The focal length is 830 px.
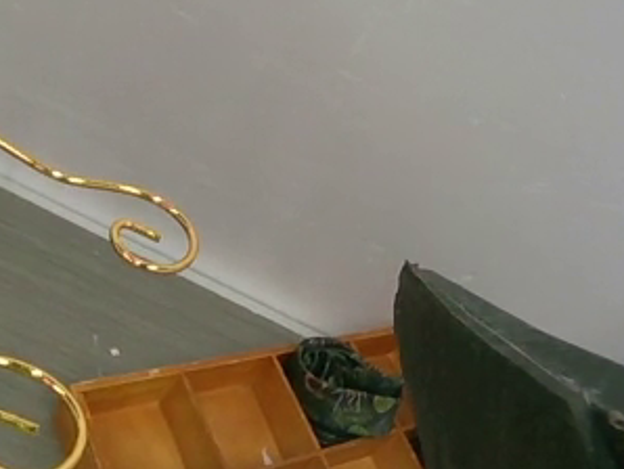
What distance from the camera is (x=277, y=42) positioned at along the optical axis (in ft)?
1.970

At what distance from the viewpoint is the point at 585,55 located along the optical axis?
1.922ft

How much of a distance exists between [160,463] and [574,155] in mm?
376

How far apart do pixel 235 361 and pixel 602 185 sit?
0.304 meters

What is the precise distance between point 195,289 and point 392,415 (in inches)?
7.80

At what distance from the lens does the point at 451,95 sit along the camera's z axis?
616mm

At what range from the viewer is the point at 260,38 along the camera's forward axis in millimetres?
599

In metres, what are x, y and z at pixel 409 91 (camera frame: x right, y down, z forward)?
(0.069, -0.105, 0.616)

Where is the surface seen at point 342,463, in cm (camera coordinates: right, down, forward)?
(2.2, 18.1, 67.4)

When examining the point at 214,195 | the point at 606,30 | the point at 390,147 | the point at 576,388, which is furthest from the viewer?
the point at 214,195

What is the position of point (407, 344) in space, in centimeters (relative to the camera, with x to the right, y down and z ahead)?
(1.6, 1.9, 14.7)

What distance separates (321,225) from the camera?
0.710m

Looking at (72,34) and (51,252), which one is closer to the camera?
(72,34)

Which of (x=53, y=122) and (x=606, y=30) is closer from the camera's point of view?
(x=606, y=30)

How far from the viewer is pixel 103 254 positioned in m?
0.693

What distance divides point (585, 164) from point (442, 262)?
142mm

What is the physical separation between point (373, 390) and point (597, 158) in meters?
0.237

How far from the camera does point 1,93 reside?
651 millimetres

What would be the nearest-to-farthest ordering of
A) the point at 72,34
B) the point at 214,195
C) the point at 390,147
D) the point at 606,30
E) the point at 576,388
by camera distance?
the point at 576,388 → the point at 606,30 → the point at 72,34 → the point at 390,147 → the point at 214,195

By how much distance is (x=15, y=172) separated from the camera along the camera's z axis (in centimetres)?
69.6

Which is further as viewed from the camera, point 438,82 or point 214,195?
point 214,195

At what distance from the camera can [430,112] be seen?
0.627 metres

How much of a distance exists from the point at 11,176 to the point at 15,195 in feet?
0.072
